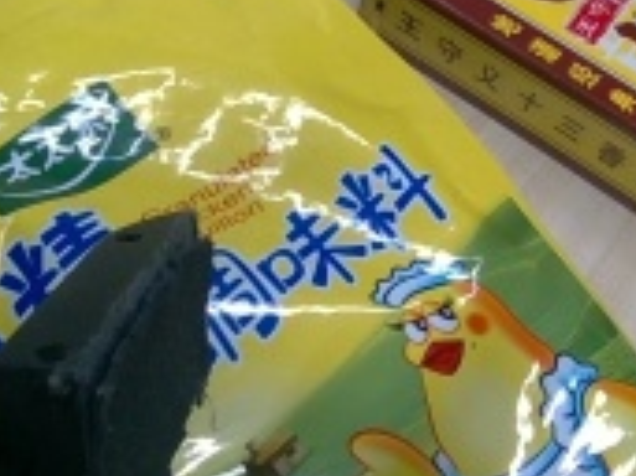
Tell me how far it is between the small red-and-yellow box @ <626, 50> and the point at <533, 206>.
Around 44 mm, point to point.
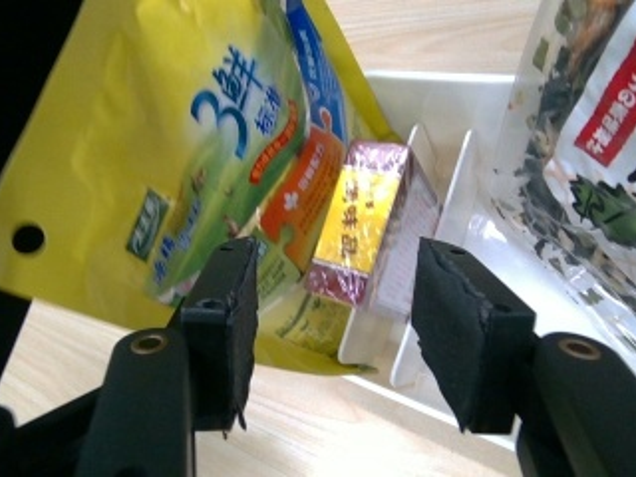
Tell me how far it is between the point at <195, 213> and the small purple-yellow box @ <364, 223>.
Around 69 mm, point to point.
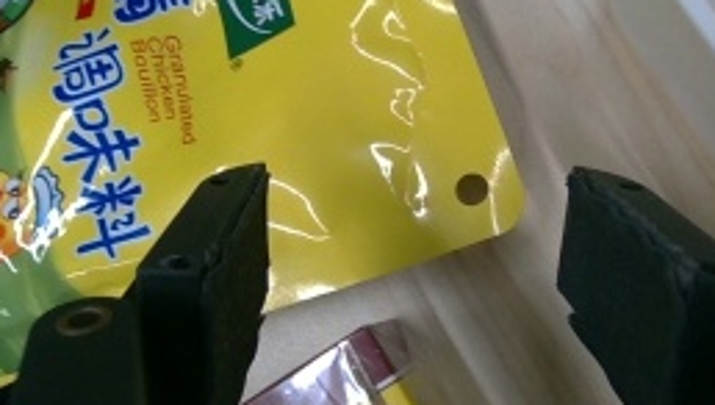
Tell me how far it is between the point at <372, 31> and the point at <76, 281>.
Around 92 mm, point to point.
